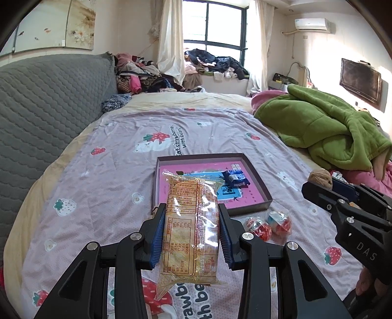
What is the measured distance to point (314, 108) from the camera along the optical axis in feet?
1.833

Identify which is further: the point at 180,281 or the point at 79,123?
the point at 79,123

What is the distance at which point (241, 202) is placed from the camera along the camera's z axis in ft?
1.254

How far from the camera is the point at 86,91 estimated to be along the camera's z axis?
803 millimetres

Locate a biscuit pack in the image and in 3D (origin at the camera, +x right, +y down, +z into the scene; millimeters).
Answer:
(190, 228), at (-2, 40, 95)

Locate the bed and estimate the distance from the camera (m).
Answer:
[98, 196], 0.361 m

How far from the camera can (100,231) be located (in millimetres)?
279

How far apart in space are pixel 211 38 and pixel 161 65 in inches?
63.37

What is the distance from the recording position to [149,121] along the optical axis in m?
0.773

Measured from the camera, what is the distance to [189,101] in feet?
3.979

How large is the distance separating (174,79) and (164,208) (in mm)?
2368

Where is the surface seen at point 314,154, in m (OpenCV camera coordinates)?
(0.592, -0.069, 0.566)

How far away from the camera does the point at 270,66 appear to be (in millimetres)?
2301

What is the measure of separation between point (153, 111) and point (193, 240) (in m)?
0.906

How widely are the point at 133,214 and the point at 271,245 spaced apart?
0.327m

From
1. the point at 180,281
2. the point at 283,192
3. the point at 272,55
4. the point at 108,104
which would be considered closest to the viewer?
the point at 180,281

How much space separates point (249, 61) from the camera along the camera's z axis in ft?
8.345

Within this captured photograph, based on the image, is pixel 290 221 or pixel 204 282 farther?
pixel 290 221

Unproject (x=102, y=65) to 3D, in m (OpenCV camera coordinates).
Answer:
(-0.894, -1.001, 1.026)
